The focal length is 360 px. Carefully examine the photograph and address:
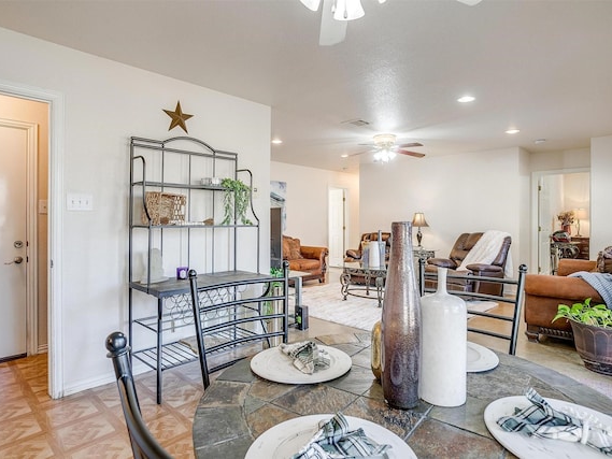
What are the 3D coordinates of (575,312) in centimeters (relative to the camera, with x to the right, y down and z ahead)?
(224, 69, 303)

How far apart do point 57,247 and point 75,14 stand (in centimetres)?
144

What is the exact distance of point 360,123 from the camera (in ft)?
14.6

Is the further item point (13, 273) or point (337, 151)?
point (337, 151)

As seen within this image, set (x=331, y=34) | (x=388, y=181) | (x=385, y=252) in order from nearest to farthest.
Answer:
1. (x=331, y=34)
2. (x=385, y=252)
3. (x=388, y=181)

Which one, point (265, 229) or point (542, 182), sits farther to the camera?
point (542, 182)

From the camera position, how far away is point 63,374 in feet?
8.07

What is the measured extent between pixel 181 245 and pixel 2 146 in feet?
5.59

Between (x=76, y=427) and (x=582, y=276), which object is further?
(x=582, y=276)

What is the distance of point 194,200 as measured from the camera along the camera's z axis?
3.16 metres

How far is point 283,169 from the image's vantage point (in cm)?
741

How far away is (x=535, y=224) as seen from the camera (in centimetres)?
631

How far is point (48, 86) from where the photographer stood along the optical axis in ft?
7.91

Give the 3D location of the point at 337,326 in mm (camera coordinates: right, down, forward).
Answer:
(347, 1079, 4064)

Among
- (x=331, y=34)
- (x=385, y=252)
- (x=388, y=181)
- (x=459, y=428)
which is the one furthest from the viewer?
(x=388, y=181)

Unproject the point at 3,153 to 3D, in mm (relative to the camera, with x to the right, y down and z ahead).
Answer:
(-2536, -641, 3047)

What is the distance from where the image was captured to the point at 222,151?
3.31 metres

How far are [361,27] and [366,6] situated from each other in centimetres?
21

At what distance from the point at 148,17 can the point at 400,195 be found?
5.77m

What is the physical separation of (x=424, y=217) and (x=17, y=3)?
6.20 metres

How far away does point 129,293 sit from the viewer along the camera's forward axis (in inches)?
107

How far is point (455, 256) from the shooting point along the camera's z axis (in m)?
6.10

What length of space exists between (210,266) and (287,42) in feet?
6.33
